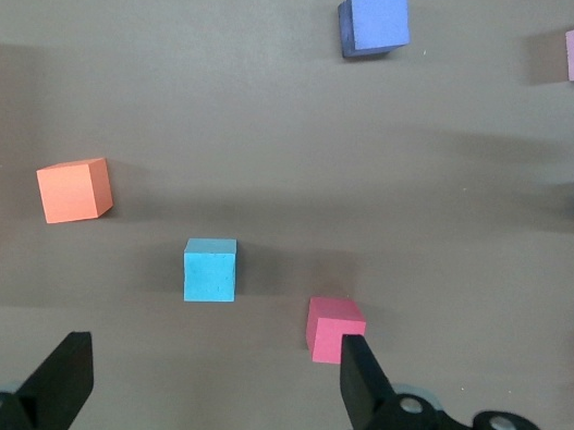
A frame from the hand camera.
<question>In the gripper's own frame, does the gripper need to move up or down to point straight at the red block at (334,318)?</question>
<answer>Move the gripper down.</answer>
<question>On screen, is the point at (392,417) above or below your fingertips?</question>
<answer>The point at (392,417) appears below the fingertips in the shot.</answer>
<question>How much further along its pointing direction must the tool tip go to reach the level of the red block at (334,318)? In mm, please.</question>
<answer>Approximately 332 mm.</answer>
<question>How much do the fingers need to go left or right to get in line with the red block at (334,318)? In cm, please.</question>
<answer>That's 11.7 cm to the right.</answer>
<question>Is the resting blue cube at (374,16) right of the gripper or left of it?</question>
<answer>Right, as far as I can tell.</answer>
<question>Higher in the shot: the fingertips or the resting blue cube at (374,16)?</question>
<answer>In the shot, the resting blue cube at (374,16) appears higher than the fingertips.</answer>
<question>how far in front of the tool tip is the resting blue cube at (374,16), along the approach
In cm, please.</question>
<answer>29.9 cm forward.</answer>
